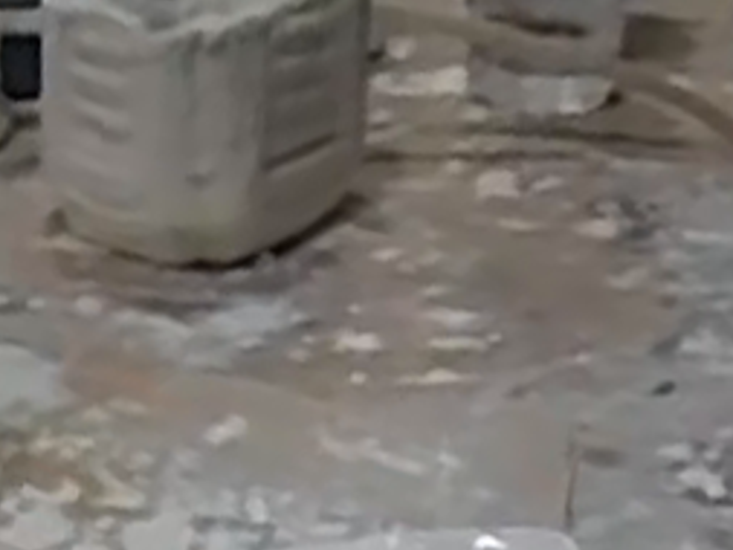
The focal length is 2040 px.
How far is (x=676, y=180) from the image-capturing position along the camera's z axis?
2.476ft

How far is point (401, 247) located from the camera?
2.254 feet

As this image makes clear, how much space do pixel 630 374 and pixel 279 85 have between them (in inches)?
5.57

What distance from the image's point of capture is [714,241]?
2.325ft

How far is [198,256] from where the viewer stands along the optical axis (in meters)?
0.653

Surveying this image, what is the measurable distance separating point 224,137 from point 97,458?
0.463 feet

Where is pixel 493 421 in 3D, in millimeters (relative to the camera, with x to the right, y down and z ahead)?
(35, 41, 570)

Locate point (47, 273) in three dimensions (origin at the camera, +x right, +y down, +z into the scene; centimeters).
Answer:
(-10.3, -0.1, 65.5)

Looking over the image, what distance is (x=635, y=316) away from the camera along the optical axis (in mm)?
655

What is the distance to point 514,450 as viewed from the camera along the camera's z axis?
55.5cm

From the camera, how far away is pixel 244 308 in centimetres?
63.5

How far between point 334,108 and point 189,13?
7.4 centimetres

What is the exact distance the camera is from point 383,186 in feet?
2.410

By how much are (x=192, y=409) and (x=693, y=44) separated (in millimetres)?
429

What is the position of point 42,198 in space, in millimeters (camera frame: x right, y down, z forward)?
(-112, -27, 703)

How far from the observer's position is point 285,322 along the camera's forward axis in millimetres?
631
